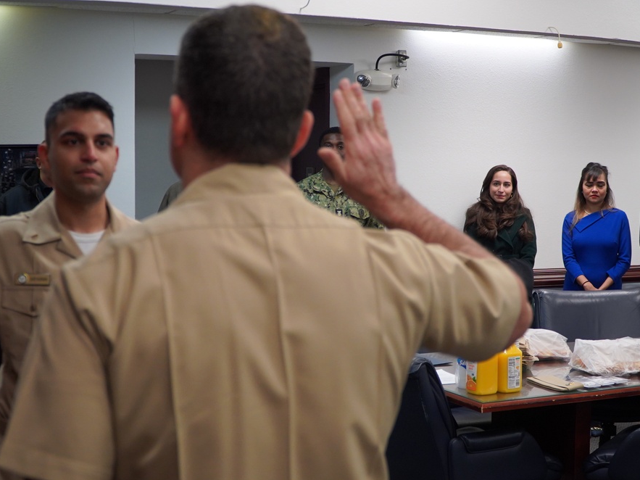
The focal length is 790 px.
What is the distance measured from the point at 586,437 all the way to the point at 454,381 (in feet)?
2.08

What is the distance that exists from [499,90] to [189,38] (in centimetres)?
548

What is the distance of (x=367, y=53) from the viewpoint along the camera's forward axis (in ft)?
18.8

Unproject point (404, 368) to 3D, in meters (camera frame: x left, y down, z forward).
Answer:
(-0.12, 0.18, 1.10)

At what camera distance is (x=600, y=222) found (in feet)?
17.6

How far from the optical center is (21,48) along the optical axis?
4.82 m

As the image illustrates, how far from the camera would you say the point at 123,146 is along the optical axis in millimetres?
5070

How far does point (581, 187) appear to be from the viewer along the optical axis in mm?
5463

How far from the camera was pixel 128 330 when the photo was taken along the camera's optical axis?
3.05ft

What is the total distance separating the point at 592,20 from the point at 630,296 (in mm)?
2783

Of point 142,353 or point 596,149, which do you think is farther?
point 596,149

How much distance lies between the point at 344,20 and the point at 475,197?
1682 mm

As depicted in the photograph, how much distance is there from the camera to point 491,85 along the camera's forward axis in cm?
615

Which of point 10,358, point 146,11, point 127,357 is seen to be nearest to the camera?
point 127,357

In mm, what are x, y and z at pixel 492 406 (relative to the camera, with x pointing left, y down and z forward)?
(-614, 592, 2820)

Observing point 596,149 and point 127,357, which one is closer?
point 127,357

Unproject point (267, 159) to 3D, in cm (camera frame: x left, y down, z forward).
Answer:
(7, -11, 104)

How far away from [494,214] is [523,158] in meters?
1.24

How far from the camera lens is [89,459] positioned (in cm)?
93

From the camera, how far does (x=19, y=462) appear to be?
0.93 meters

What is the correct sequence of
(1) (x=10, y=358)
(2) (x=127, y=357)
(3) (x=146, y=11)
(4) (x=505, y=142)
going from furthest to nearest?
(4) (x=505, y=142), (3) (x=146, y=11), (1) (x=10, y=358), (2) (x=127, y=357)

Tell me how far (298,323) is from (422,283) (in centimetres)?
18

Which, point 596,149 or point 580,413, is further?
point 596,149
